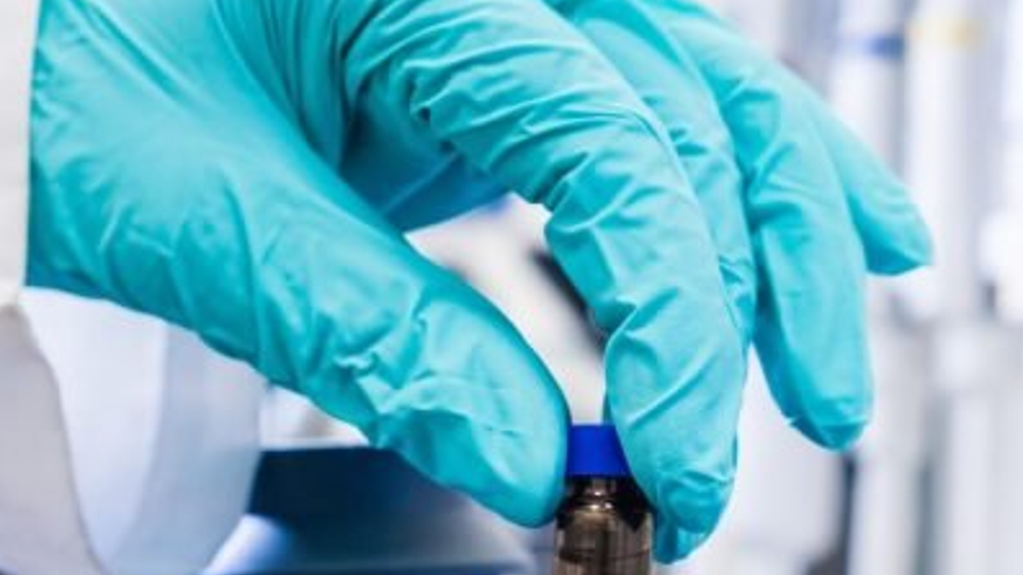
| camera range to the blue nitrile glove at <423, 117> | 458 millimeters |
